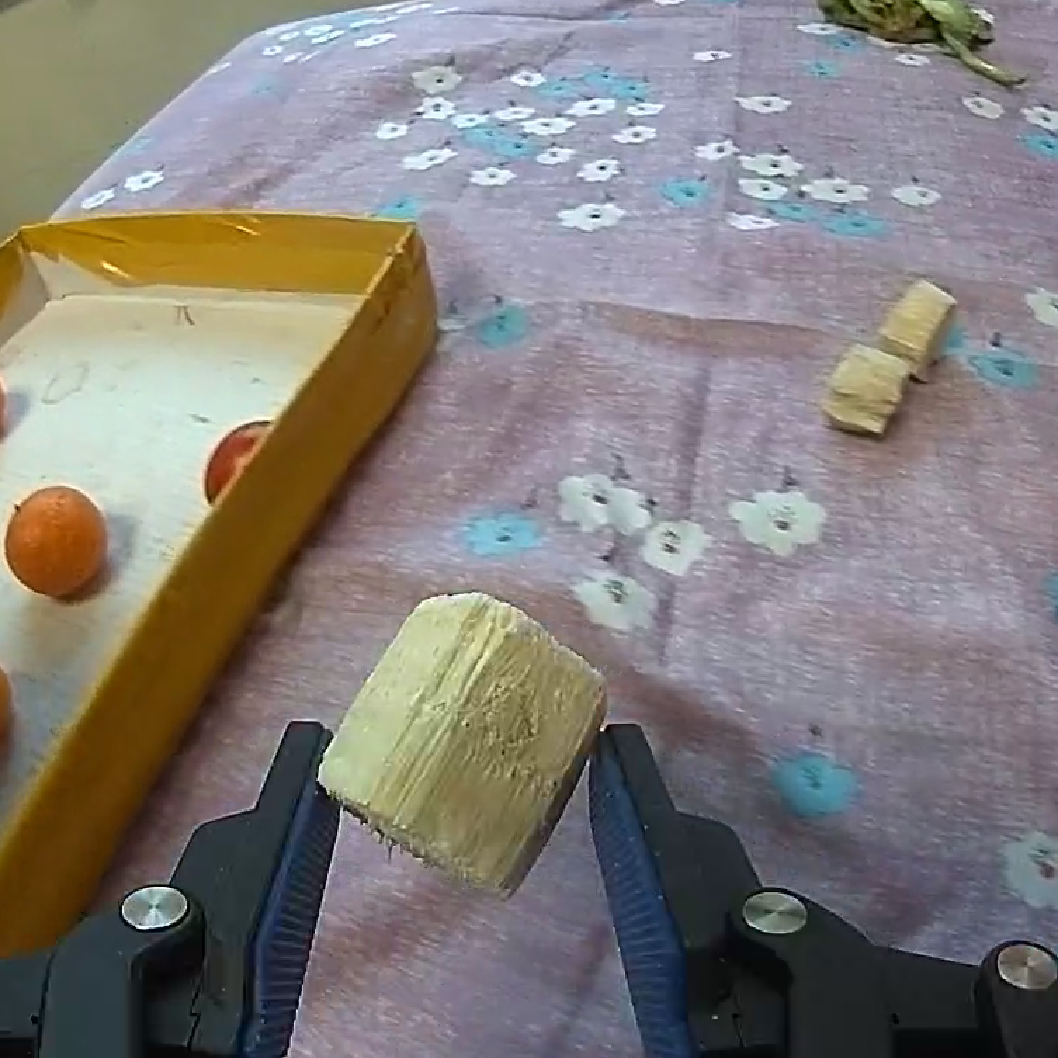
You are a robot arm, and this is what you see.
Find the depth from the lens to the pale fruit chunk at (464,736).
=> 9.9 cm
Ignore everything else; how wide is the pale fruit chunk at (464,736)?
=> 2.9 cm
